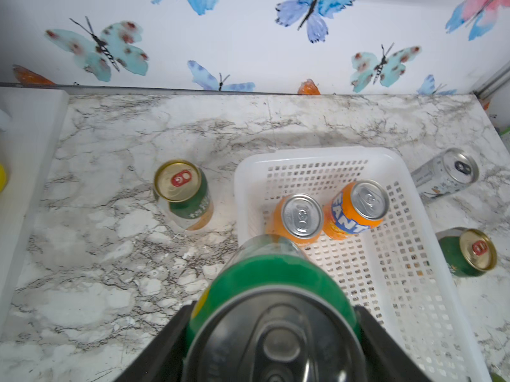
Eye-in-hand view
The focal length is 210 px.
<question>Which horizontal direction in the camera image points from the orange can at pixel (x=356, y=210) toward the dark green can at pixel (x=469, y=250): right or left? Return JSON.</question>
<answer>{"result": "right"}</answer>
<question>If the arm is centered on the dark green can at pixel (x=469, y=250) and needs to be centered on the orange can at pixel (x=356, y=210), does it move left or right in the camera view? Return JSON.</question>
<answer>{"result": "left"}</answer>
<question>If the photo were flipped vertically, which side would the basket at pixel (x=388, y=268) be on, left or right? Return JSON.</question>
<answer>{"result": "right"}</answer>
